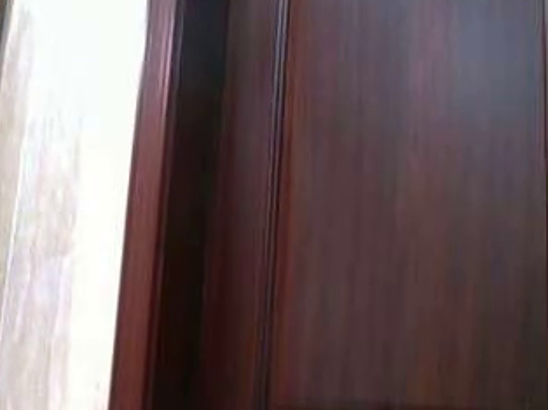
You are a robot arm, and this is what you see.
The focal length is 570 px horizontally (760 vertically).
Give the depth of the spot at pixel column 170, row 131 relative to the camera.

87.2 cm

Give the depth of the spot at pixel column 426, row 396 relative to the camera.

65.5 cm

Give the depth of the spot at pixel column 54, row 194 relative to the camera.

103.8 cm

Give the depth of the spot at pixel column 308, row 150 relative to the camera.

83.2 cm

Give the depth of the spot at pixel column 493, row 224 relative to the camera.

65.6 cm

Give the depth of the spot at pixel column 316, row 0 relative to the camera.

88.5 cm

